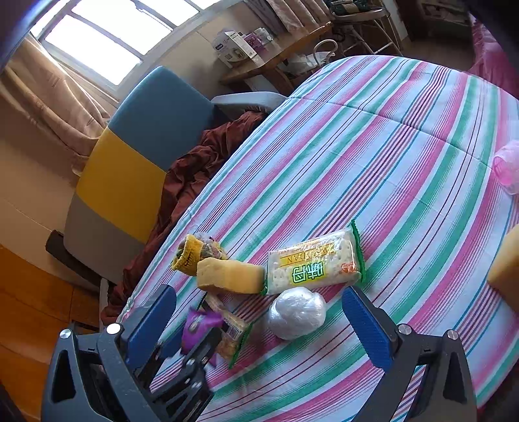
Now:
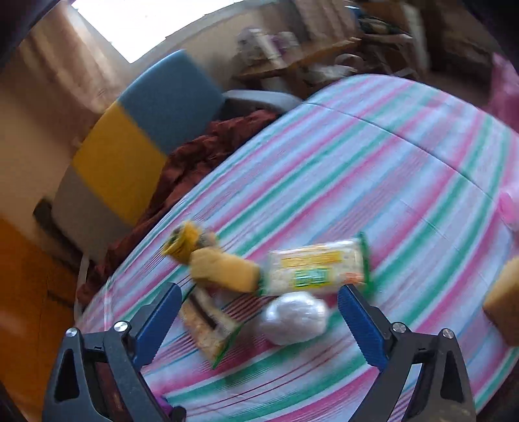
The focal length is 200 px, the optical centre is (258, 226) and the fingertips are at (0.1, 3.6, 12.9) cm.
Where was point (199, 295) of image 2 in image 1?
[211, 302]
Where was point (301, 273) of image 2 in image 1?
[298, 269]
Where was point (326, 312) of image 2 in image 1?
[324, 304]
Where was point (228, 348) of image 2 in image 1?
[241, 347]
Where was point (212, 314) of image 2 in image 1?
[224, 317]
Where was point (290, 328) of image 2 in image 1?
[291, 323]
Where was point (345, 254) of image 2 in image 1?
[339, 245]
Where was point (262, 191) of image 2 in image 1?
[257, 194]
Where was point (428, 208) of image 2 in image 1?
[418, 186]
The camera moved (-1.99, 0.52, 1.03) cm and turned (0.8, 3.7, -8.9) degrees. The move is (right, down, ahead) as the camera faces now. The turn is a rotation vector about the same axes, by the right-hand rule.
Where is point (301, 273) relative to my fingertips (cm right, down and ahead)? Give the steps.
Same point in image 1: (298, 269)
Lens distortion: small
Without the rotation = (298, 269) rotated by (-0.8, -3.7, 8.9) degrees = (278, 276)
Shift in x = 278 - 301 = -23 px
Pixels from centre = 278 - 258 = 20 px
Depth = (focal length * move right - pixels from centre * move ahead) / shift = (200 * (-1.99) - 20 * 1.03) / (-23) = (-398 - 20.6) / (-23) = -418.6 / (-23) = 18.2 cm
Right of the camera ≈ 4.1 cm
Down from the camera ≈ 4.4 cm
Offset = (right, down, depth) - fingertips = (4.1, 4.4, 18.2) - (0.1, 3.6, 12.9) = (4.0, 0.8, 5.3) cm
Between the fingers? no
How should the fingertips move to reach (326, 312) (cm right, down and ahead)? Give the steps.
Same point in image 1: (324, 304)
Lens distortion: too large to triangulate
Depth by eye ≈ 13.7 cm
Right of the camera ≈ 5.3 cm
Down from the camera ≈ 6.6 cm
Offset = (right, down, depth) - fingertips = (5.3, 6.6, 13.7) - (0.1, 3.6, 12.9) = (5.2, 3.0, 0.8) cm
Between the fingers? no
